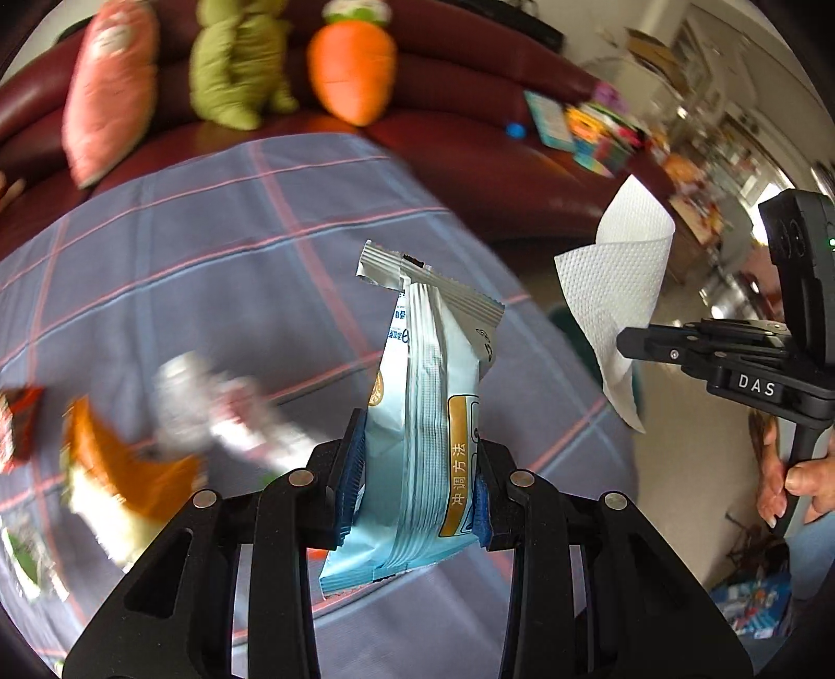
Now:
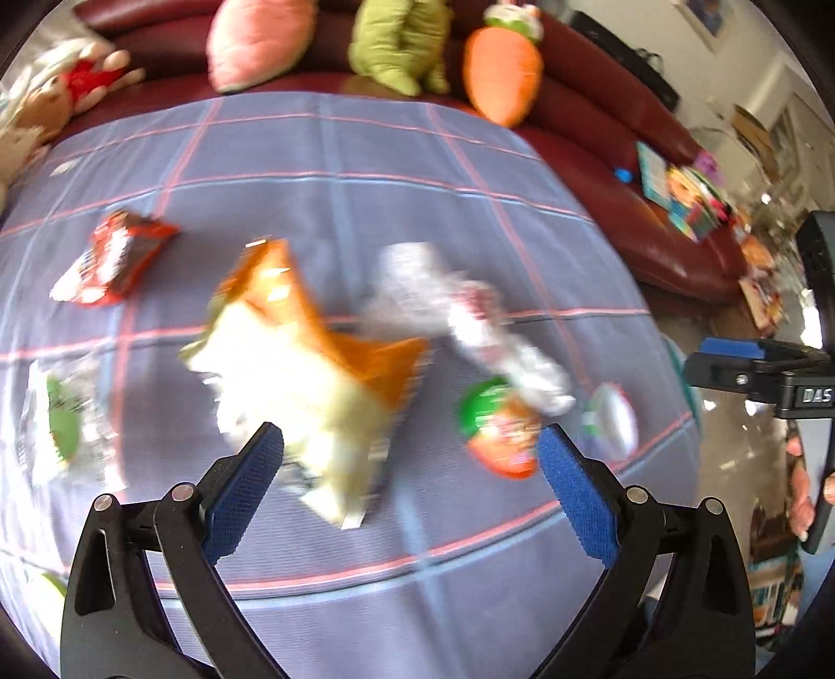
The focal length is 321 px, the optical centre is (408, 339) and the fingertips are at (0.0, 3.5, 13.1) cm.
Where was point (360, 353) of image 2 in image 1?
[142, 488]
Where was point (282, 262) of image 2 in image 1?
[87, 418]
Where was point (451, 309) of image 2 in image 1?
[212, 420]
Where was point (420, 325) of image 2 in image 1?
[195, 439]
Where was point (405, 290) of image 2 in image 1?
[178, 406]
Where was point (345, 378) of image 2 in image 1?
[132, 515]
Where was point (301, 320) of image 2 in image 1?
[103, 470]
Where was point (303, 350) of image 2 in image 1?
[107, 495]
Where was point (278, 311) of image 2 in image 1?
[92, 463]
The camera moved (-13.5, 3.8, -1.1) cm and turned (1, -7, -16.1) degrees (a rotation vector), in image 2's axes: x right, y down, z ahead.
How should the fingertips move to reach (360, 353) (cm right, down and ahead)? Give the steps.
In image 1: (142, 488)
Lens distortion: too large to triangulate
Estimated depth ≈ 15.2 cm
Right of the camera = (x − centre x) × depth / focal length = (360 − 408) × 15.2 / 321 = -2.3 cm
Down from the camera = (y − centre y) × depth / focal length = (353 − 339) × 15.2 / 321 = 0.7 cm
From the fingertips = (right, down, depth) − fingertips = (-2.3, 0.7, 15.2) − (0.0, 3.5, 13.1) = (-2.3, -2.8, 2.1) cm
Between the fingers? no
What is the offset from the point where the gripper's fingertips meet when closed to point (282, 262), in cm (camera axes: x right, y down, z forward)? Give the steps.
In image 1: (87, 418)
Lens distortion: too large to triangulate
Estimated depth ≈ 15.8 cm
Right of the camera ≈ -6.7 cm
Down from the camera ≈ -4.1 cm
From the fingertips = (right, down, depth) − fingertips = (-6.7, -4.1, 15.8) − (0.0, 3.5, 13.1) = (-6.7, -7.6, 2.7) cm
Between the fingers? no
